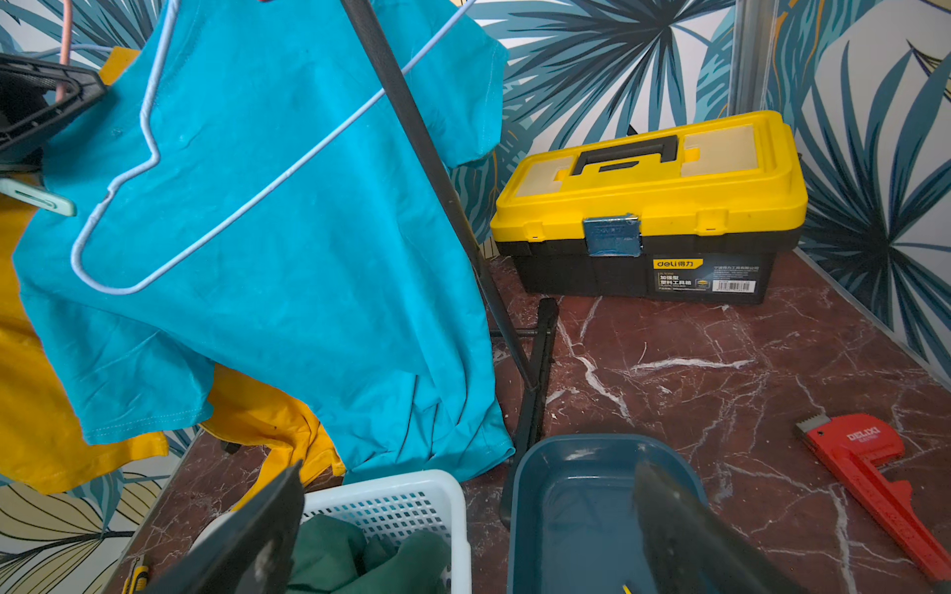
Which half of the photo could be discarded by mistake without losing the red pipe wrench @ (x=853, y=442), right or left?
left
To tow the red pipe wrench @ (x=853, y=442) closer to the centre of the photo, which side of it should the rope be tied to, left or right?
left
